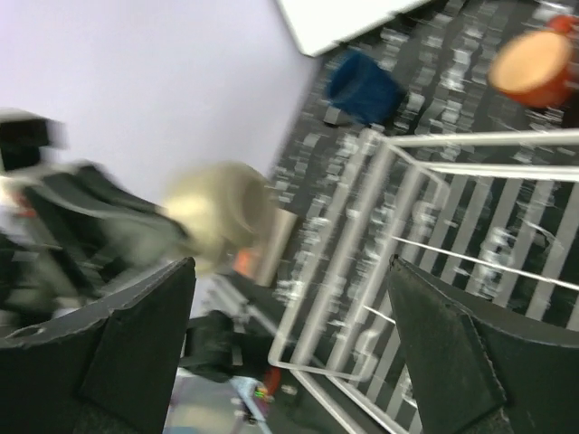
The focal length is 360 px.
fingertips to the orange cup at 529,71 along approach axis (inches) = 9
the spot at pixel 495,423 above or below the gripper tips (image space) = below
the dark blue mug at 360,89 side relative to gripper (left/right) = right
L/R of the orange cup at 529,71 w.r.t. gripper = right
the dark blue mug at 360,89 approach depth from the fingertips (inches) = 15
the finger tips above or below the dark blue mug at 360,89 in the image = below
